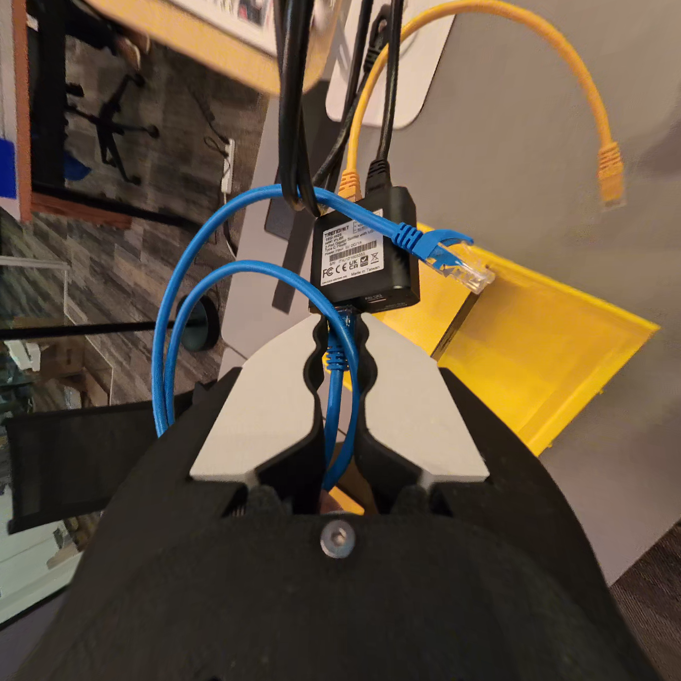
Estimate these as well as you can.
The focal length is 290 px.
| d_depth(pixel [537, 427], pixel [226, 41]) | 54 mm |
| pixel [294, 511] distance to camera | 90 mm |
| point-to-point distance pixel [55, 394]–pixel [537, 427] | 5195 mm |
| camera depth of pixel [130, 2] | 247 mm |
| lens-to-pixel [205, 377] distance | 1928 mm |
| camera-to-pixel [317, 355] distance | 100 mm |
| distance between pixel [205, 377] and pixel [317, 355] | 2053 mm |
